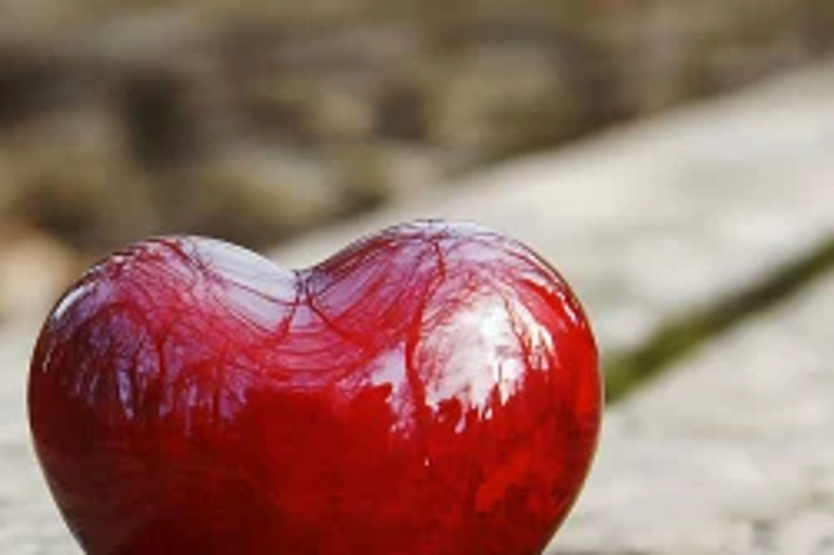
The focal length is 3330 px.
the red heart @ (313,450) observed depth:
11.7 inches
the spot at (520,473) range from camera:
11.9 inches
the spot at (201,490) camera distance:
11.8 inches
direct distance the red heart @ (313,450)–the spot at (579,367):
1.1 inches
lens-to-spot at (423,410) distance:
11.8 inches
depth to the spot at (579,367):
12.1 inches
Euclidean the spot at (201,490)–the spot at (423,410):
0.8 inches
